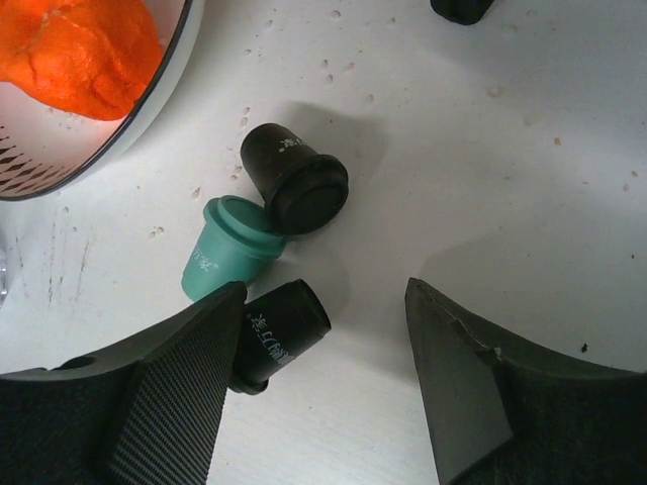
Question: distance from camera to point (33, 32) in centimetres? No need to be exact. Reply in plain English.
Answer: It's roughly 17 cm from the lens.

Question: Compared with point (295, 329), is point (363, 158) farther from the camera?
Answer: Yes

Question: which is deeper point (113, 104) or point (585, 54)
Reply in plain English.
Answer: Point (113, 104) is the more distant one.

Question: Checking: how far is point (500, 23) from point (363, 158) in centimetres? No need to be exact. Reply in plain English.
Answer: I'd say 7 cm.

Question: Kindly provide the distance between point (113, 104) and point (33, 32). Use centimetres. No need to be exact. Reply in plain English.
Answer: My estimate is 4 cm.

Question: Give me the range from the camera to point (324, 284). Use centimetres. No need to be exact. Reply in plain English.
Answer: Roughly 16 cm from the viewpoint.

Question: How far away does point (500, 23) sit from the point where this was shot in centimetres? No need to be exact. Reply in plain English.
Answer: That's 15 cm.

